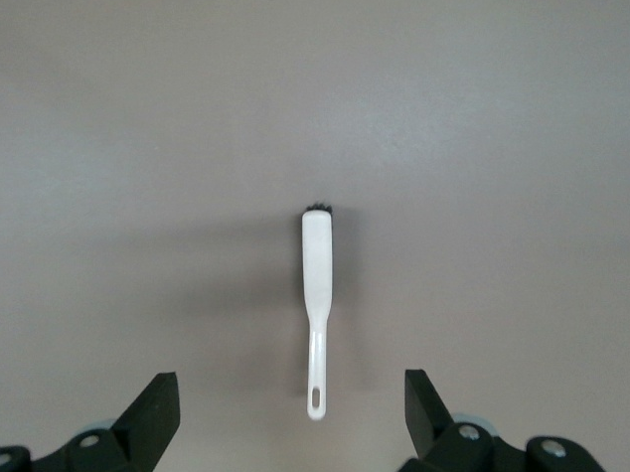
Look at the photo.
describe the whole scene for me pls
A single white brush-like tool with dark bristles at its top end sits near the middle of a bare greyish-beige surface, casting soft shadows. Two black gripper fingers come in from the bottom left and bottom right, and nothing is held between them.
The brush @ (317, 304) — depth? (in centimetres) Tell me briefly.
Around 53.5 centimeters.
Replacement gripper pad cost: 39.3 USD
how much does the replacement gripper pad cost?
The replacement gripper pad costs 39.3 USD.
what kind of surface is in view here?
plain, smooth greyish-beige surface
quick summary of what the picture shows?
A white-handled brush with dark bristles lies on a plain surface, with two black gripper fingers at the bottom of the view.
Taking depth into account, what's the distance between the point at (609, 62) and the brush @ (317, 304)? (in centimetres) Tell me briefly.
Close to 49.4 centimeters.
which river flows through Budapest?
the Danube
